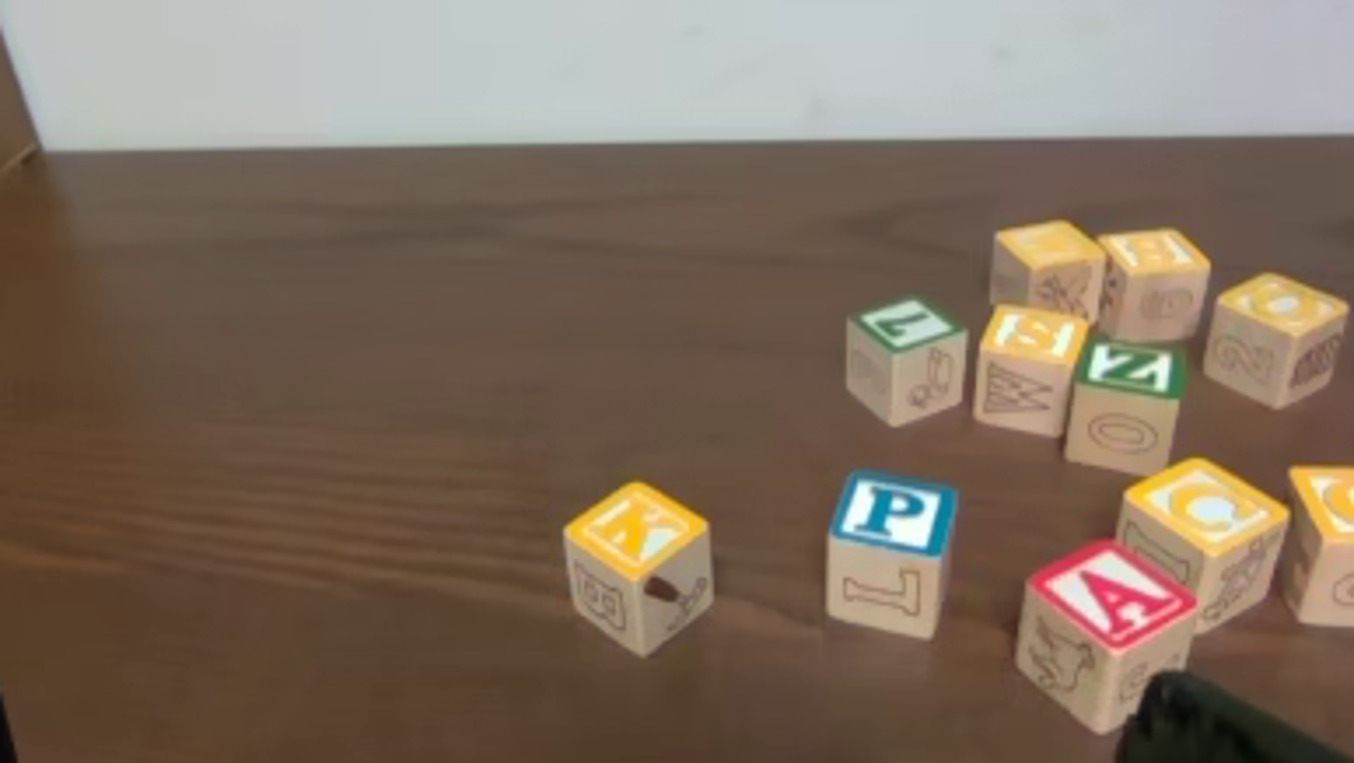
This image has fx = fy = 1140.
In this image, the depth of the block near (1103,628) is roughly 10.5 inches.
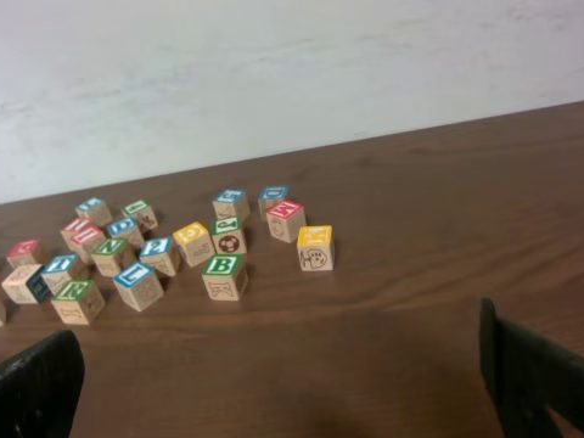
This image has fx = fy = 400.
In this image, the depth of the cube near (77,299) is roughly 14.0 inches.
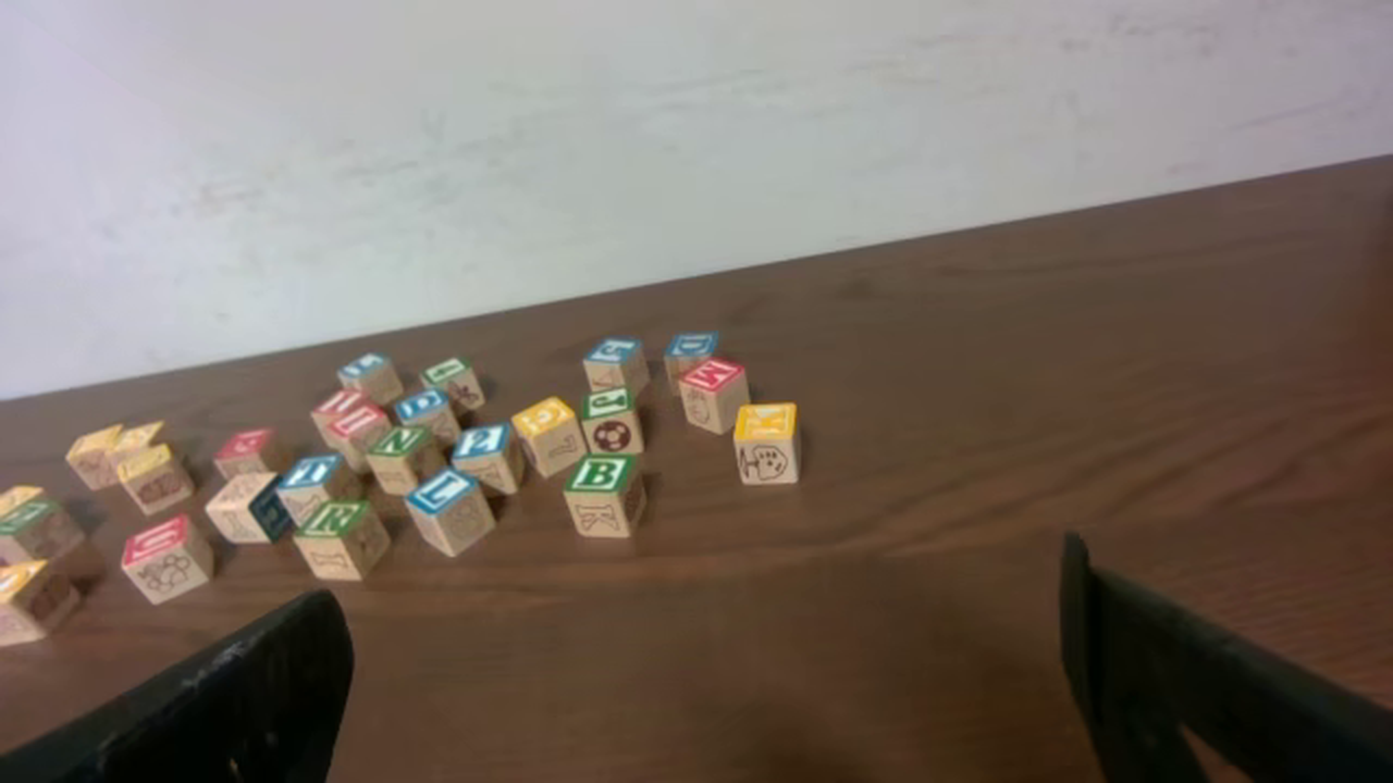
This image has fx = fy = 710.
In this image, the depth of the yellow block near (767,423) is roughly 14.4 inches.
